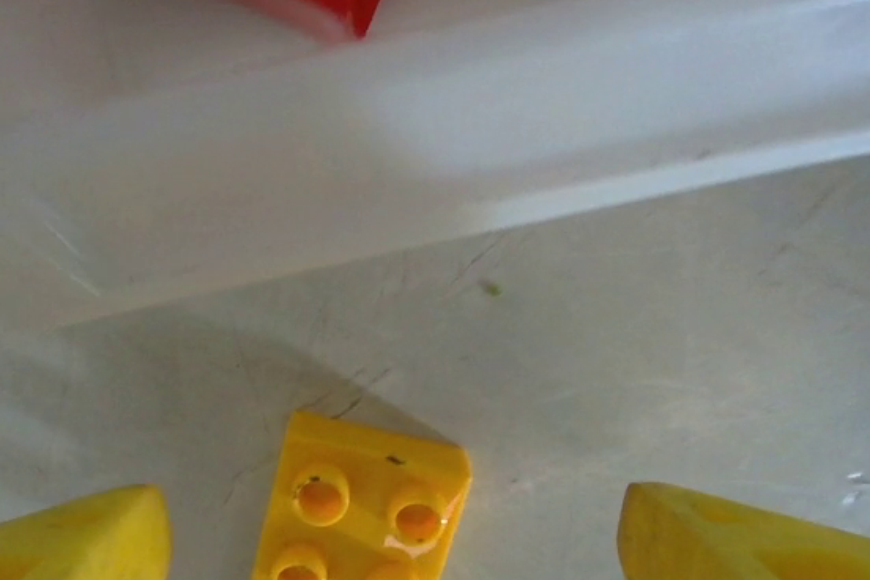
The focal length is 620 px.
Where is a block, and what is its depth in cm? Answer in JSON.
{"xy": [368, 501], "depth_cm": 10.0}
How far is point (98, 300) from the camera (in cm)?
10.4
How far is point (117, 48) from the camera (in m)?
0.095
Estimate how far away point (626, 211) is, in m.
0.101
